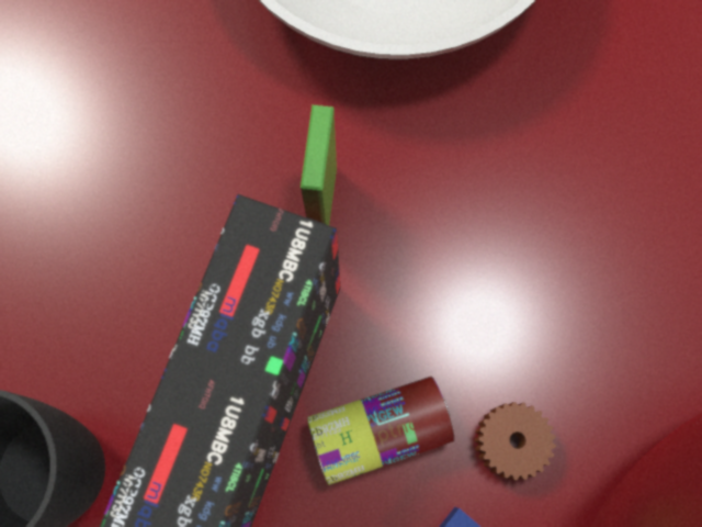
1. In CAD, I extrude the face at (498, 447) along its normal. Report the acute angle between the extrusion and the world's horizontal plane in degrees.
90
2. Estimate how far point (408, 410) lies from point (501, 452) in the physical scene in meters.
0.04
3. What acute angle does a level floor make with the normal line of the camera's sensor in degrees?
76
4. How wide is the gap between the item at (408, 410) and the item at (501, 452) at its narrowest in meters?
0.01
